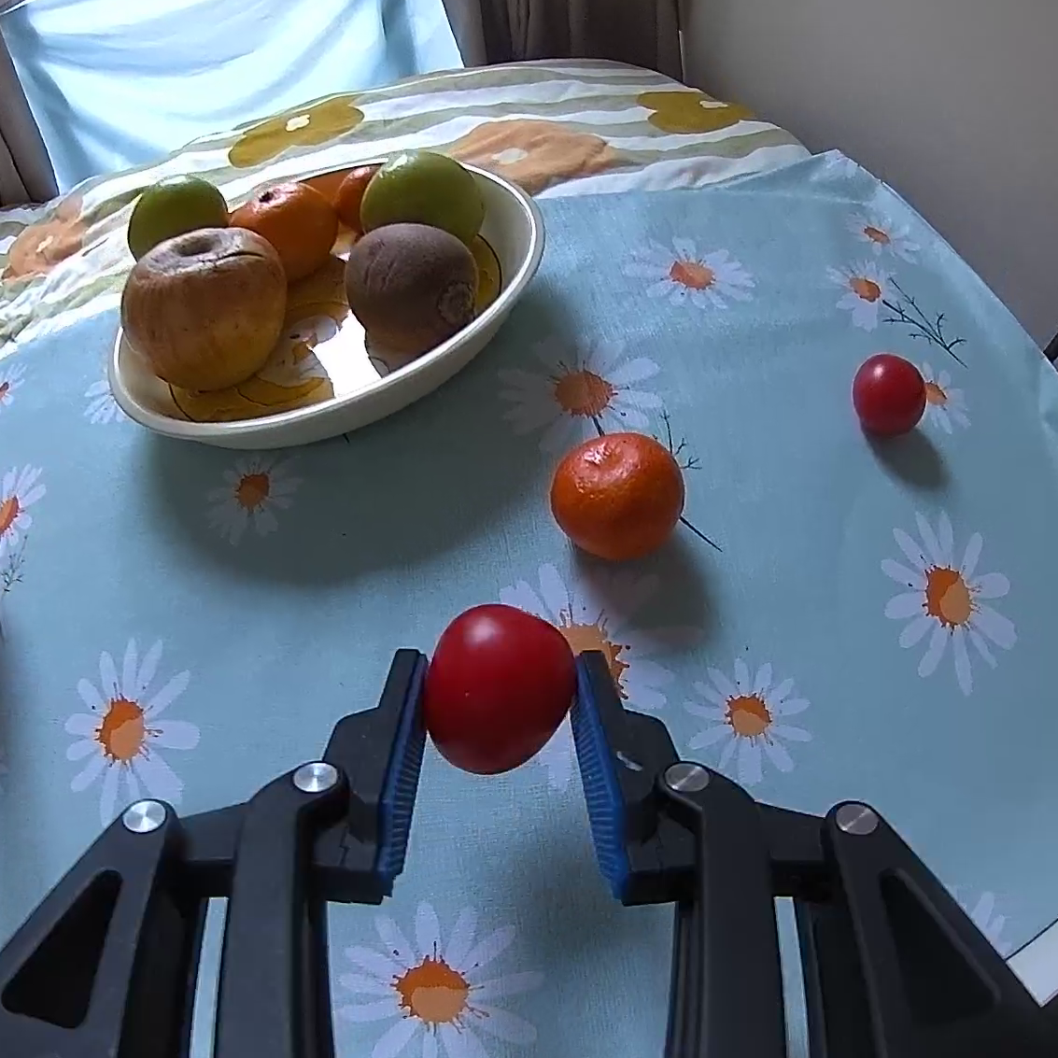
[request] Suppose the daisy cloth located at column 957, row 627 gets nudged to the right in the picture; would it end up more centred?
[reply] no
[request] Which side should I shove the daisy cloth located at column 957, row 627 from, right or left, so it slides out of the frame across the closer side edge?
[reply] left
